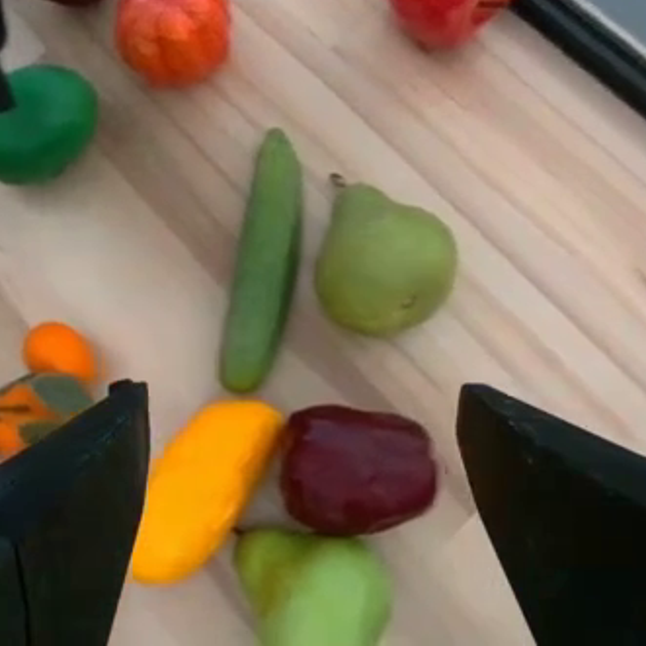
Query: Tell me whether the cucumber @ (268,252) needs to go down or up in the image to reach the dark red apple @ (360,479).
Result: Down
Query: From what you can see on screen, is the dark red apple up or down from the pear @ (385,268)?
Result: Down
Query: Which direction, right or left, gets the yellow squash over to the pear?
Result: Right
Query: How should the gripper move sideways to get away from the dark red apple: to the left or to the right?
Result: Left
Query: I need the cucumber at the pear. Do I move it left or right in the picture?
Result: Right
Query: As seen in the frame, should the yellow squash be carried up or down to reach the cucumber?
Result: Up
